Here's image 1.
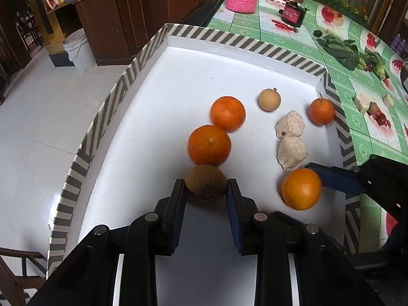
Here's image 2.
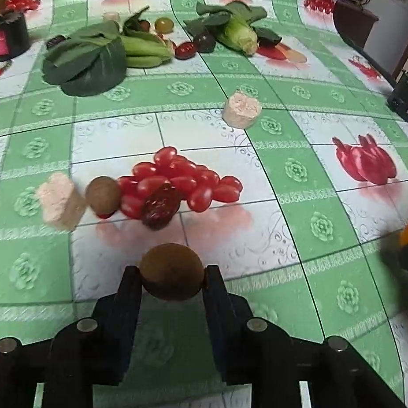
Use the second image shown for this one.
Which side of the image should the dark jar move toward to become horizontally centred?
right

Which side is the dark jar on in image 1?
right

